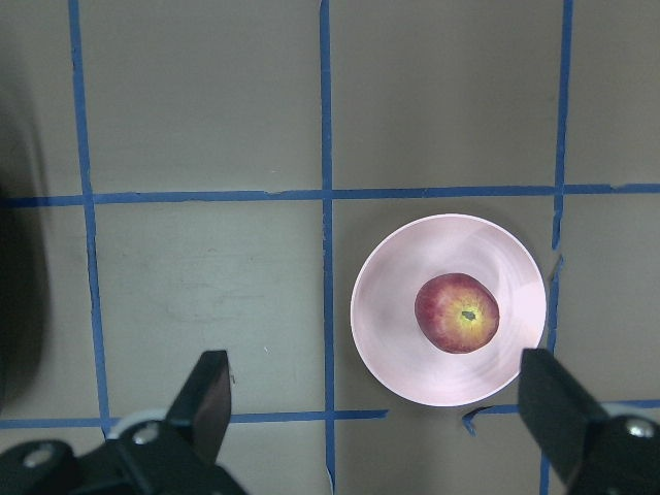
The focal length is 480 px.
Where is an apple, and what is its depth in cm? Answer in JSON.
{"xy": [457, 311], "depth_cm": 43.3}
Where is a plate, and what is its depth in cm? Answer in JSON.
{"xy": [452, 242], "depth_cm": 49.3}
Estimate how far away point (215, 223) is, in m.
0.488
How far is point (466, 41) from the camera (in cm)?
47.6
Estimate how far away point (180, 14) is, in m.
0.463
